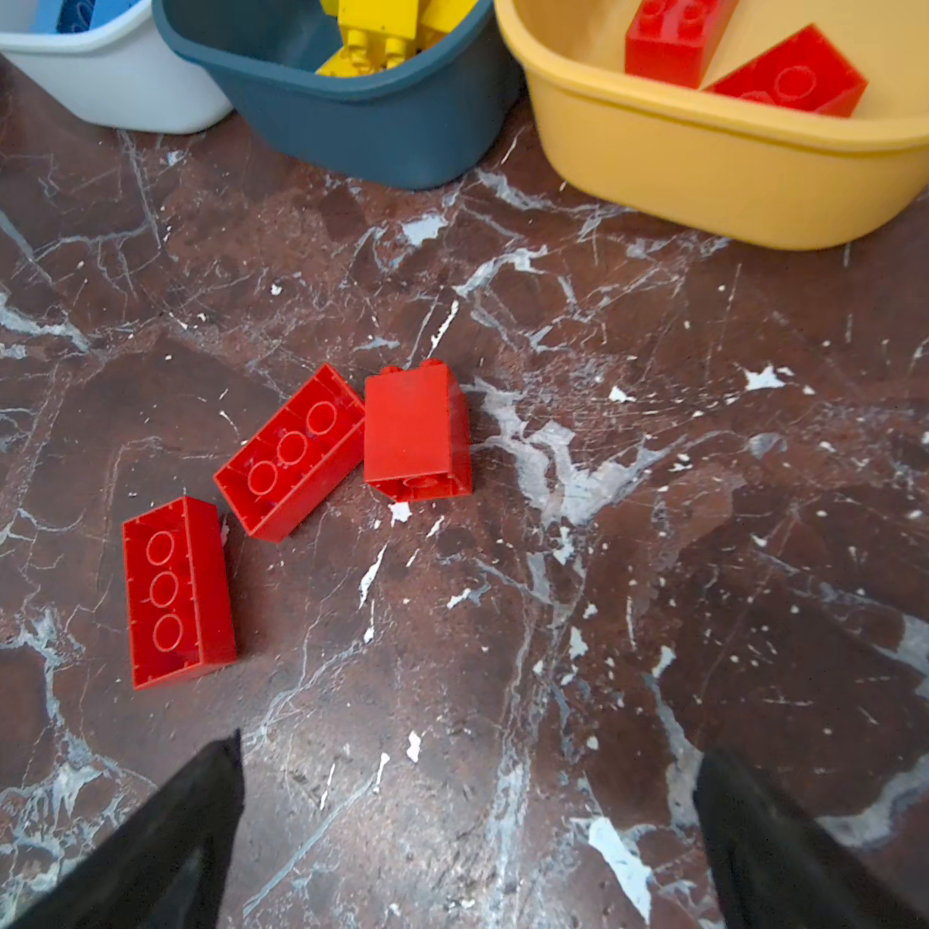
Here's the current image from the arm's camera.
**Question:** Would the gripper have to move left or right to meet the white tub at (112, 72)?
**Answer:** Left!

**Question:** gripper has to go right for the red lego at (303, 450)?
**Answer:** no

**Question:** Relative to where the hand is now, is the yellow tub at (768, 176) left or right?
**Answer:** Right, judging by the image.

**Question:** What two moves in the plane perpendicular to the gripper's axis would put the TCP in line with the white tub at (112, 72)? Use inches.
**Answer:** It's 7 in left and 5 in up in the gripper's frame.

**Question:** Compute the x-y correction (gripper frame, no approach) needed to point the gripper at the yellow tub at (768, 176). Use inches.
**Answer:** It's 4 in right and 4 in up.

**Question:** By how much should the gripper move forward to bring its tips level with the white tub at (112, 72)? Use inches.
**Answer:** Approximately 10 in.

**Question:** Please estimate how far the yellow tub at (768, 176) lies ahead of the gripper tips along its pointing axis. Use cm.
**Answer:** 12 cm from the fingertips.

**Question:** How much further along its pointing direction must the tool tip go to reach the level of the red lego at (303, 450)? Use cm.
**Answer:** 12 cm forward.

